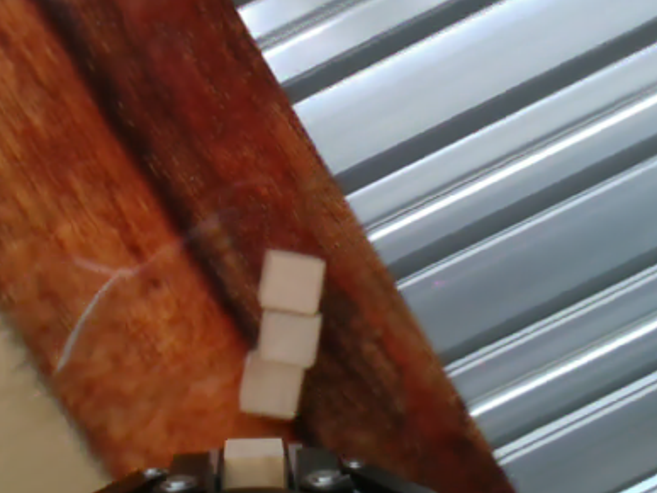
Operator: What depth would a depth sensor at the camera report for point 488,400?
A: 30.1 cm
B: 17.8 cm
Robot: A
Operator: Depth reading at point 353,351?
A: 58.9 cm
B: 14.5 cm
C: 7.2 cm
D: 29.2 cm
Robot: D
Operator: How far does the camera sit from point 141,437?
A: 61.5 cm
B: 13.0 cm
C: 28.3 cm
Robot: C
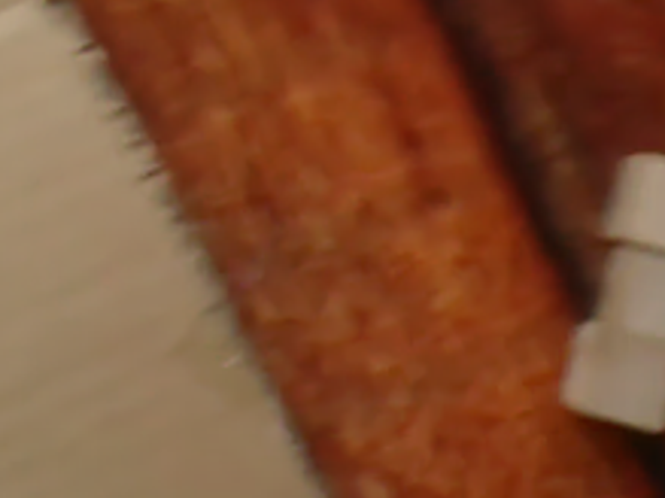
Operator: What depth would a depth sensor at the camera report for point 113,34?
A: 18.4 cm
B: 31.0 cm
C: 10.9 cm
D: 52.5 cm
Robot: B
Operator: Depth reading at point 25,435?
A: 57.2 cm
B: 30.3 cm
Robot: B
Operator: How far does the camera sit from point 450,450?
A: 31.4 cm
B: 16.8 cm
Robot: A
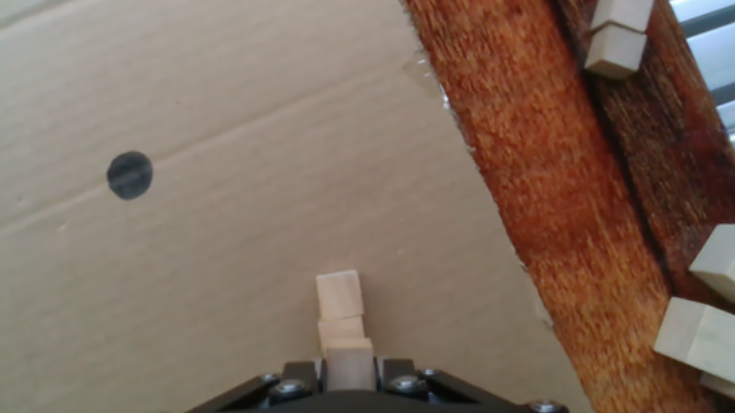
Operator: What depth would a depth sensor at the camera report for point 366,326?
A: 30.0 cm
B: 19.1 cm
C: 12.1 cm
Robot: A
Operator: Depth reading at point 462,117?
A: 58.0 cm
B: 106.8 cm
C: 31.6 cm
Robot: C
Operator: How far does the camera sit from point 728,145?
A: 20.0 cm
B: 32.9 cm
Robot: B
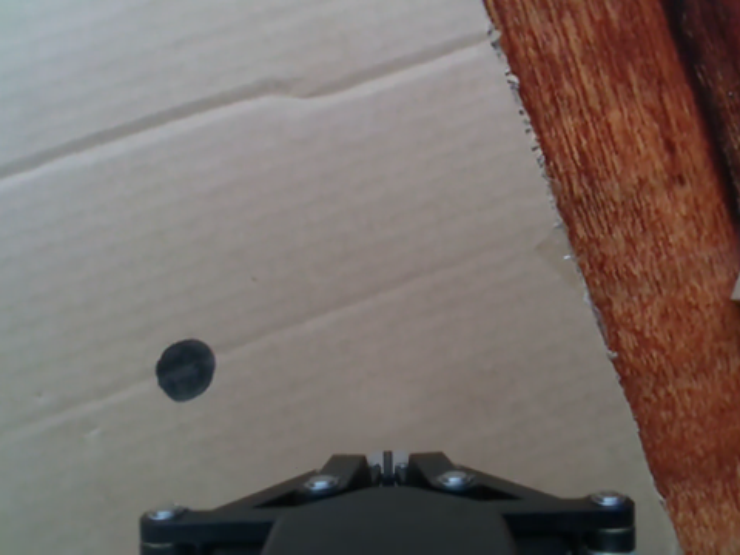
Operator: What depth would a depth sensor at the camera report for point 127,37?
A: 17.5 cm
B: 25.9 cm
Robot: B
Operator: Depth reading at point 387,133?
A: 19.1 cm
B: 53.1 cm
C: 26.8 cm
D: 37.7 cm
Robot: C
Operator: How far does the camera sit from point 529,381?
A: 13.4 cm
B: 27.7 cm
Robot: B
